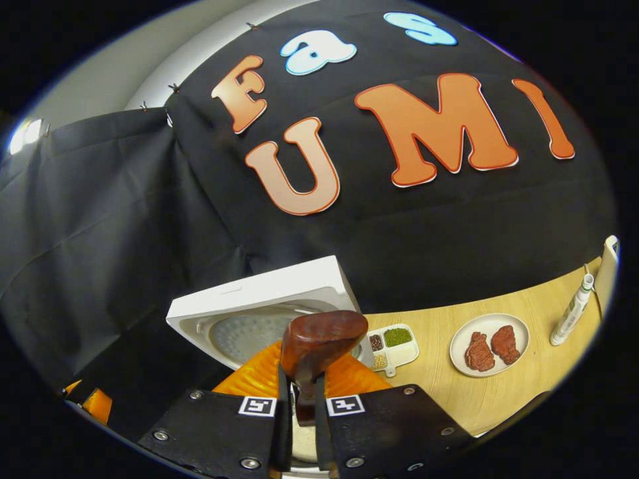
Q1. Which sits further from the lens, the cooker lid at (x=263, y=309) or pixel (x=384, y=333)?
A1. Pixel (x=384, y=333)

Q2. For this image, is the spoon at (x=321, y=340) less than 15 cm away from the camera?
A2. Yes

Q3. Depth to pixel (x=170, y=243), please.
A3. 67.5 cm

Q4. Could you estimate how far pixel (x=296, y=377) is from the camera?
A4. 8.9 cm

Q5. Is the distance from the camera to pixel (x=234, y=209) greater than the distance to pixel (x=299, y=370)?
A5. Yes

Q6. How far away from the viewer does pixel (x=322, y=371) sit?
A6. 9.0 cm

